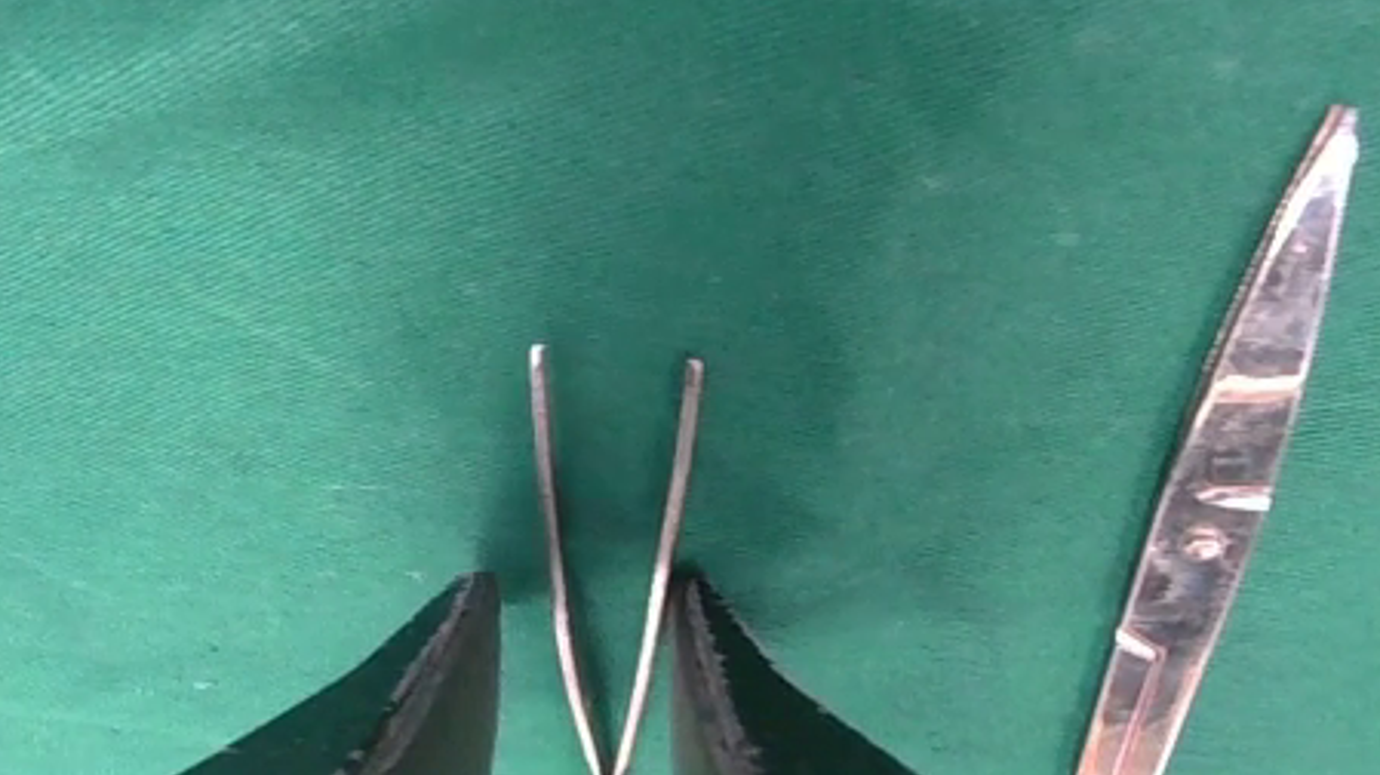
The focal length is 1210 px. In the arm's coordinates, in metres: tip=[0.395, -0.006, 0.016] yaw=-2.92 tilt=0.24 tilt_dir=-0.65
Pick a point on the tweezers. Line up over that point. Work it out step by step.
Tweezers: at (1221, 487)
Where the gripper would land: (590, 597)
Offset right in the picture ~ 0.066 m
Offset up in the picture ~ 0.028 m
Picture right, in the arm's axes = (cos(yaw), sin(yaw)) = (cos(-2.92), sin(-2.92)) = (-0.976, -0.220)
Picture up, in the arm's axes = (-sin(yaw), cos(yaw)) = (0.220, -0.976)
Move = offset right * picture right + offset up * picture up = 0.066 * (-0.976, -0.220) + 0.028 * (0.220, -0.976) = (-0.058, -0.042) m
Target = tip + move = (0.395, -0.006) + (-0.058, -0.042) = (0.337, -0.048) m
Distance to move = sqrt((-0.058)**2 + (-0.042)**2) = 0.072 m
Already lined up (within 0.02 m)? 0.072 >= 0.02, so no
